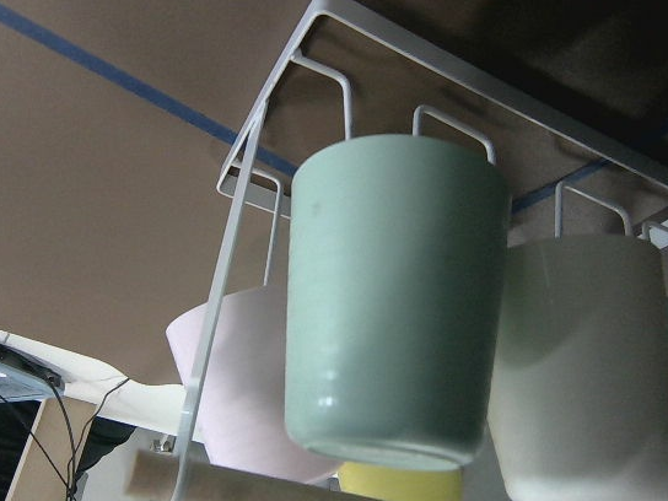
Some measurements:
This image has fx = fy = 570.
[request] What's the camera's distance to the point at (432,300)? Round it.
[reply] 6 inches from the camera.
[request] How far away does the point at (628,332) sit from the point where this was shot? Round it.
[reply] The camera is 7 inches from the point at (628,332).
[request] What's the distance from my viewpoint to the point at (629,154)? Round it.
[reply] Estimated at 11 inches.
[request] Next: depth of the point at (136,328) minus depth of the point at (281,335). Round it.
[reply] The gap is 11 inches.
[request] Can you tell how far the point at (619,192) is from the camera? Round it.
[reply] Close to 12 inches.
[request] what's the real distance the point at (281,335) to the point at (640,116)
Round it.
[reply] Roughly 7 inches.
